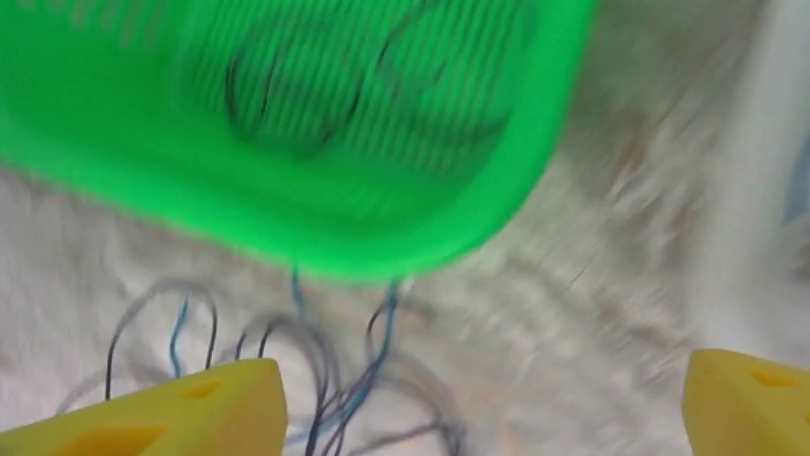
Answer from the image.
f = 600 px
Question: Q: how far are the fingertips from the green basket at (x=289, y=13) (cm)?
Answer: 27 centimetres

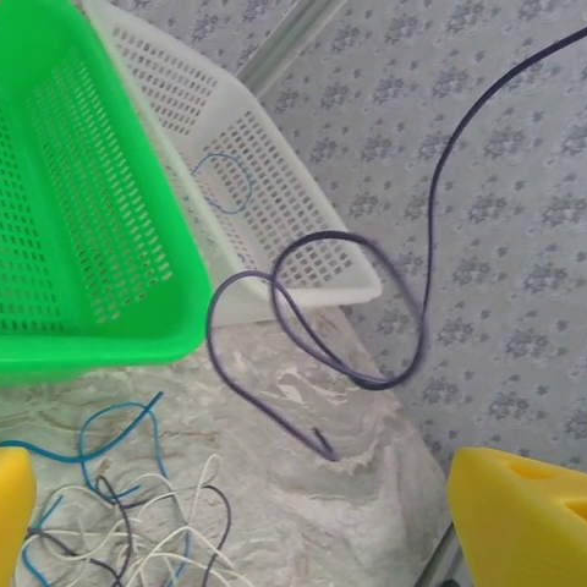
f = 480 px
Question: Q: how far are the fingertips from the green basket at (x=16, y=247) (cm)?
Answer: 30 centimetres

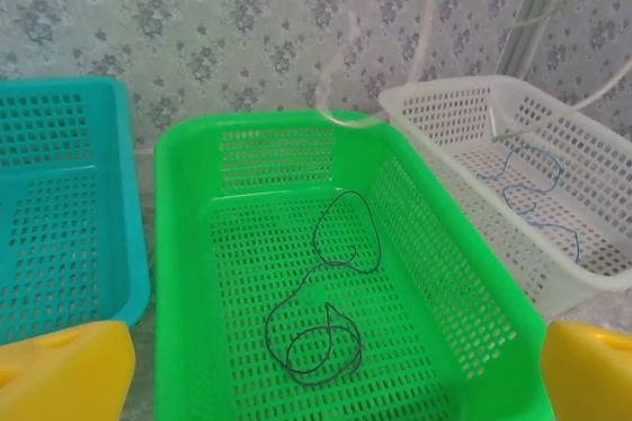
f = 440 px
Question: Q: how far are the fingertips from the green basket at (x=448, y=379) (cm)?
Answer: 33 centimetres

